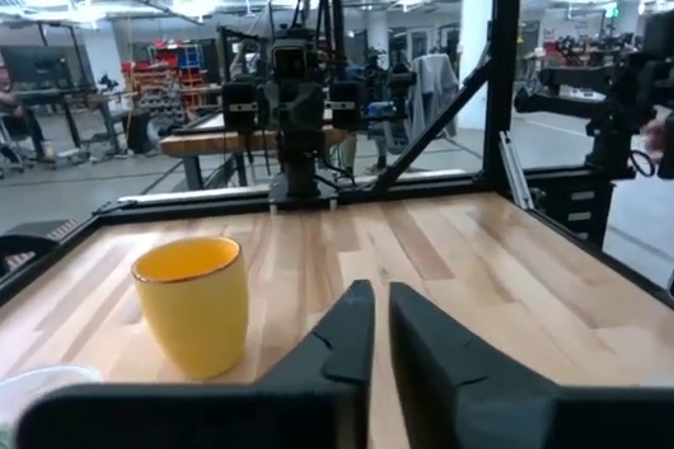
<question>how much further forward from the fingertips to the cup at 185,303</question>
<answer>approx. 6.9 inches</answer>
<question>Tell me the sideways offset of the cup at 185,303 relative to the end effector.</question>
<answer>left by 5.2 inches</answer>
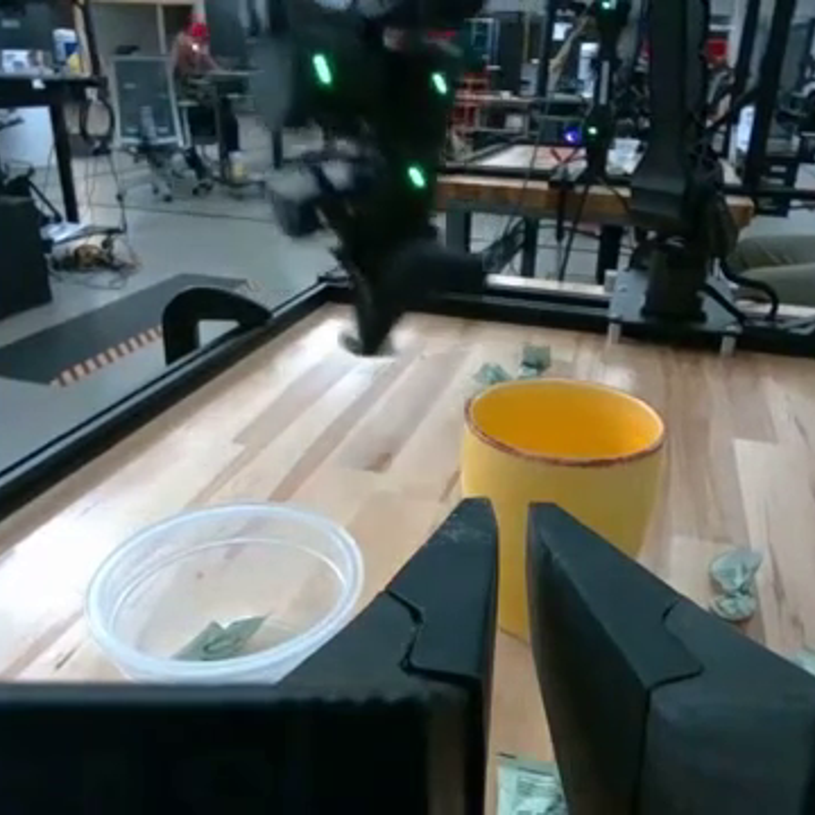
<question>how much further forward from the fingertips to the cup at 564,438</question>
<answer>approx. 9.0 inches</answer>
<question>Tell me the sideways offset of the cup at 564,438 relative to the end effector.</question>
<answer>right by 1.7 inches</answer>
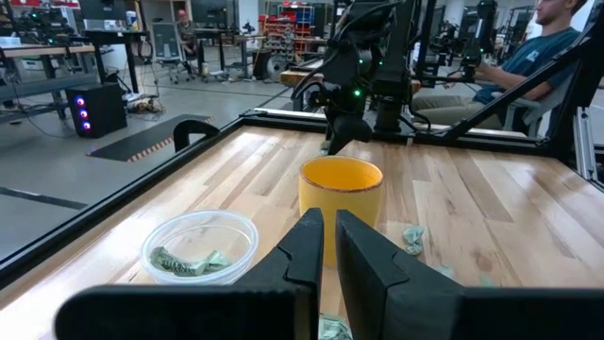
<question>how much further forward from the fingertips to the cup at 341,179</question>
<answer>approx. 9.0 inches</answer>
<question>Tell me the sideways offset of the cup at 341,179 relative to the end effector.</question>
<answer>right by 1.2 inches</answer>
